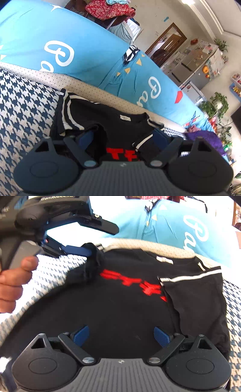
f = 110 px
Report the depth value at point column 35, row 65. 19 cm.
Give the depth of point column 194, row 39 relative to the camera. 295 cm.
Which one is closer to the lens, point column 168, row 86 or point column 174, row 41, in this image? Point column 168, row 86.
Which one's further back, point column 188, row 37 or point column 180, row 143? Point column 188, row 37.
